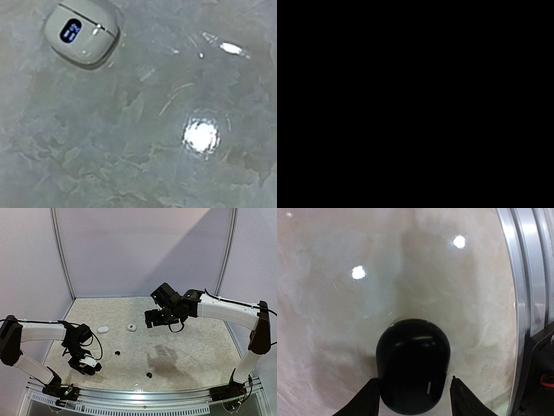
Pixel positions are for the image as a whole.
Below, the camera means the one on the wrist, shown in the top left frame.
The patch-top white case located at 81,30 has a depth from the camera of 289 millimeters.
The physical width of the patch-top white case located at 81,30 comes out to 52 millimeters.
